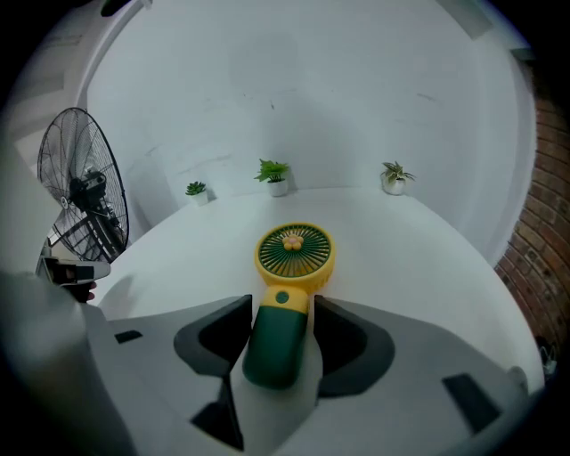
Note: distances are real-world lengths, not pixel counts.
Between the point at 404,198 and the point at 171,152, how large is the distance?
2.613 feet

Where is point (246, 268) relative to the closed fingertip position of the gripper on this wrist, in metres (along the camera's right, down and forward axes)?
(-0.045, -0.002, 0.066)

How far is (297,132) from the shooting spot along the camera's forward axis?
320 mm

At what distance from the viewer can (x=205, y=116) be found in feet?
1.033

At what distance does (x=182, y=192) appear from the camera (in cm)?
47.9

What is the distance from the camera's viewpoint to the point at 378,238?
18.3cm

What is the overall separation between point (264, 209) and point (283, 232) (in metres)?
0.201

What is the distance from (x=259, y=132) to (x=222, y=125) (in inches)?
5.02

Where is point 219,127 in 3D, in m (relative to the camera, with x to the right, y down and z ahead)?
(-0.204, -0.320, 0.334)

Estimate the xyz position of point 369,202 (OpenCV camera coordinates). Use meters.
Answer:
(0.196, -0.066, 0.282)

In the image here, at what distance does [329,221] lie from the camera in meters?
0.241

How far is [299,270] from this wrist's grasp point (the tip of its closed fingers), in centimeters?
2.8

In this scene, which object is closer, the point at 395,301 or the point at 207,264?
the point at 395,301

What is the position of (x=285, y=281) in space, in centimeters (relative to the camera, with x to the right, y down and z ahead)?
(0.0, 4.2, 10.5)

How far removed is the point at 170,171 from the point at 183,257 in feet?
1.542

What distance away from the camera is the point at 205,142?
1.187 feet

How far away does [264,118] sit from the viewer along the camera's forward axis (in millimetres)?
311

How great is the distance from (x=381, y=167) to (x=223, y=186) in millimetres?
511

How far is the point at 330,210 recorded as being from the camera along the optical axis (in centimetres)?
27.5

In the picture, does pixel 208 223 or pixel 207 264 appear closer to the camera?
pixel 207 264

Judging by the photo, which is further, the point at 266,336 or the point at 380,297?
the point at 380,297

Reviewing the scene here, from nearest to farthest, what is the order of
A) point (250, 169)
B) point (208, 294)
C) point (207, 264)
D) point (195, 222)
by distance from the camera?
1. point (208, 294)
2. point (207, 264)
3. point (195, 222)
4. point (250, 169)

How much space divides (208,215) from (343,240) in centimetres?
33.9

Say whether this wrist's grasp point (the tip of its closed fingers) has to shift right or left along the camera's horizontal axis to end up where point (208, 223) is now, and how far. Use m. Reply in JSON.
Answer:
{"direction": "left", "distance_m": 0.179}

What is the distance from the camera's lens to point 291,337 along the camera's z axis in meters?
0.078

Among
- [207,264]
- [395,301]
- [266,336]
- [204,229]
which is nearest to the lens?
[266,336]

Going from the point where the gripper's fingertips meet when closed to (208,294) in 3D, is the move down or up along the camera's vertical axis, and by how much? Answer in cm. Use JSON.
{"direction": "down", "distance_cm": 2.3}
